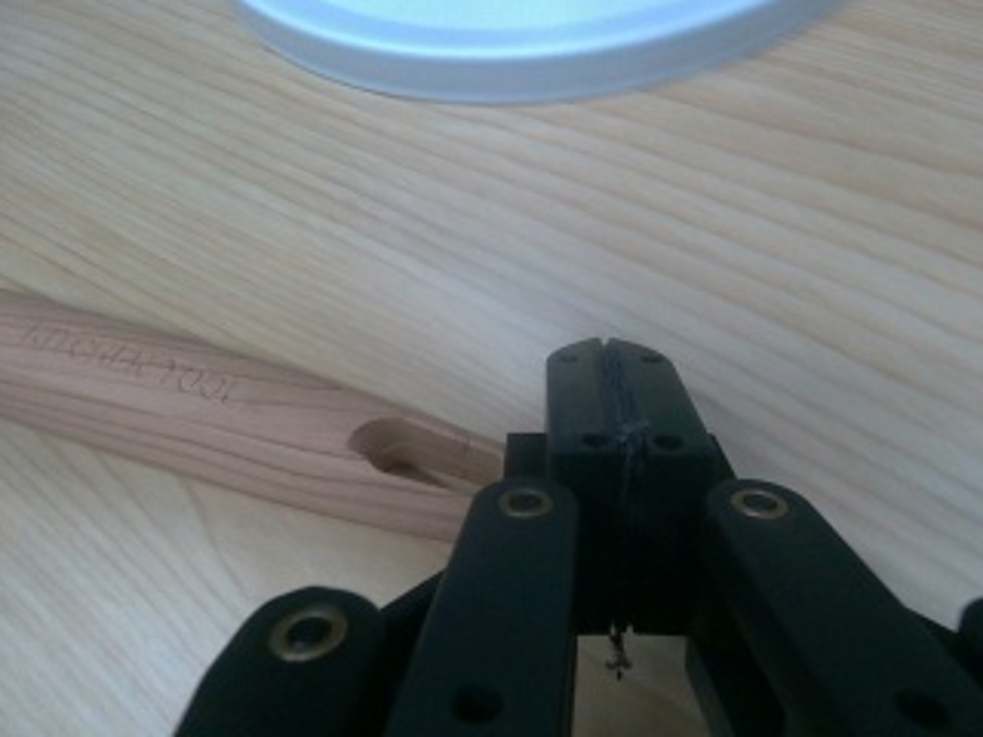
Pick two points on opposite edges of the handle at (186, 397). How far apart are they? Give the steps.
Physical size ≈ 2.3 cm
Edge pixels: (166, 469), (202, 345)
Apparent size = sqrt((202 - 166)^2 + (469 - 345)^2) = 129 px
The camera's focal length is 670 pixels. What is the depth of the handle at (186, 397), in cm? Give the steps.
Distance = focal length * physical size / apparent size = 670 * 2.3 / 129 = 11.9 cm
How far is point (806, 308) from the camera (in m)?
0.122
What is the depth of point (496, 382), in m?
0.121
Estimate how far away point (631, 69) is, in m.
0.147
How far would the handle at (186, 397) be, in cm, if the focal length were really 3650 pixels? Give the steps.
Distance = focal length * physical size / apparent size = 3650 * 2.3 / 129 = 65.1 cm
